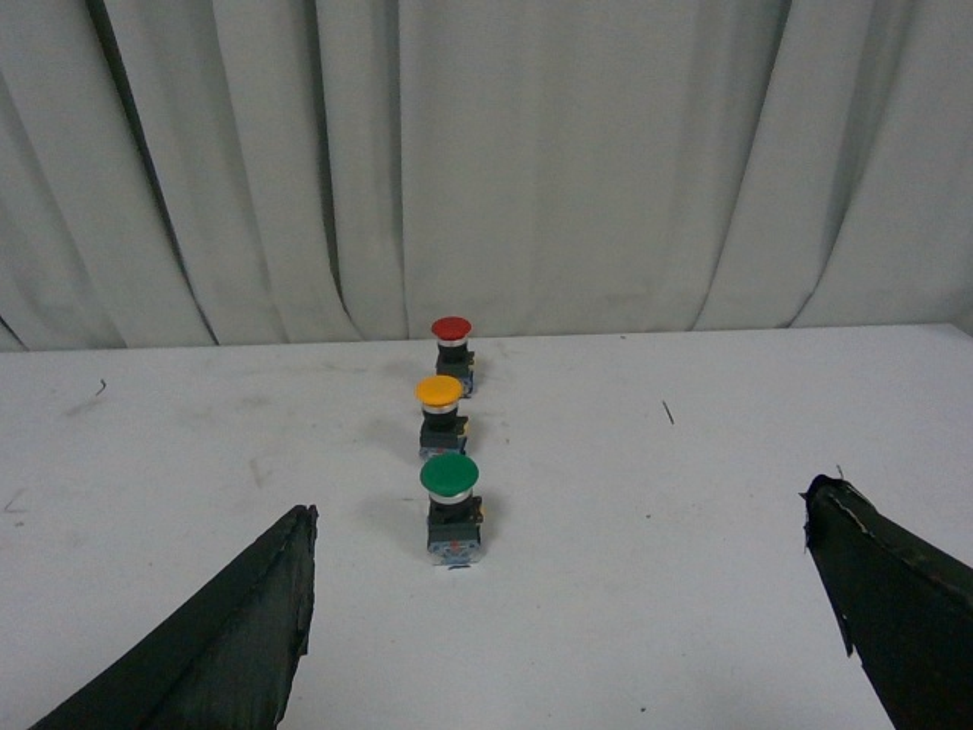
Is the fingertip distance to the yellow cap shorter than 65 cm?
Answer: Yes
